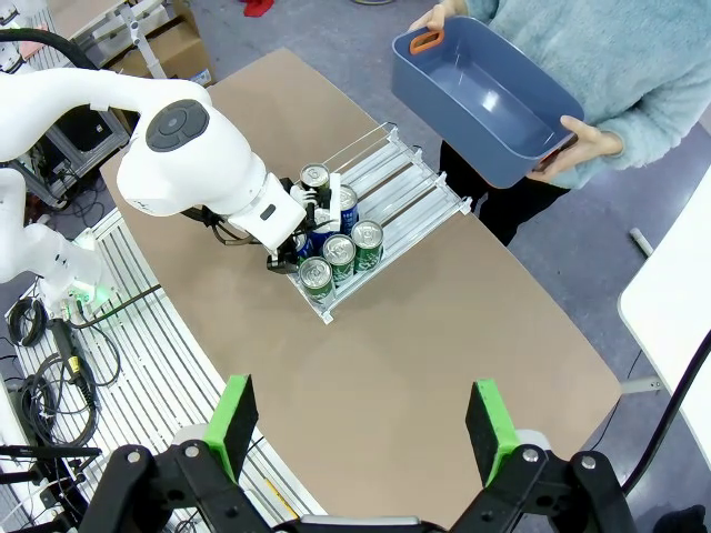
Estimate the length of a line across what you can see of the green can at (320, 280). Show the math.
Actual size ~ 5.0 cm
Endpoints: (301, 283), (333, 278)
Size in the image = sqrt((333 - 301)**2 + (283 - 278)**2) = 32 px
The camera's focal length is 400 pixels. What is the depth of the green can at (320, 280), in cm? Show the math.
Depth = focal length * actual size / size in the image = 400 * 5.0 / 32 = 62.5 cm
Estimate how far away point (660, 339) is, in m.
0.720
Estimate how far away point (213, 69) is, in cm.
192.5
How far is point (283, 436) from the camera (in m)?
0.672
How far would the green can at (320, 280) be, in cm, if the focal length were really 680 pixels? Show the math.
Depth = focal length * actual size / size in the image = 680 * 5.0 / 32 = 106.2 cm
